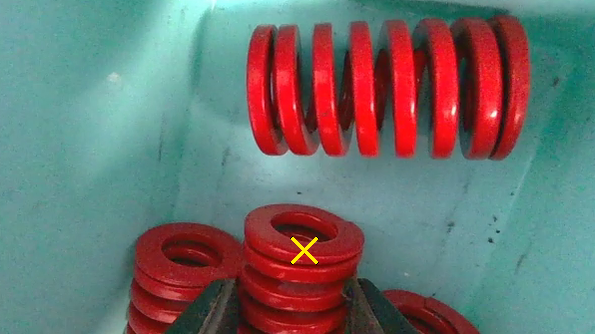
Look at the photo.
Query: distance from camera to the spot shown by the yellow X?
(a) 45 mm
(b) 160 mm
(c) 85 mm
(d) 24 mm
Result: (c)
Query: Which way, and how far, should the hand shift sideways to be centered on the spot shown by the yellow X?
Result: 3 mm to the right
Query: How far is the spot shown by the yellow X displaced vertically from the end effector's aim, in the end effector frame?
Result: 19 mm up
